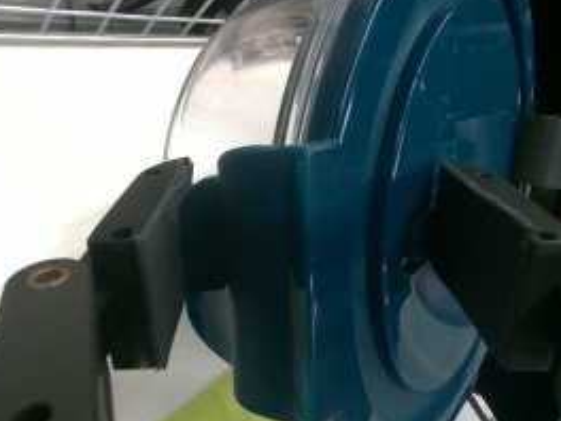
How much more depth does the surface at x=90, y=192 have than the surface at x=319, y=139? Round it.
Answer: 28 centimeters.
How much more depth does the surface at x=404, y=362 have than the surface at x=324, y=86? Round it.
Answer: 3 centimeters.
How far into the scene is the surface at x=321, y=160, counting from the camera? Round it.
Answer: 8 centimeters.
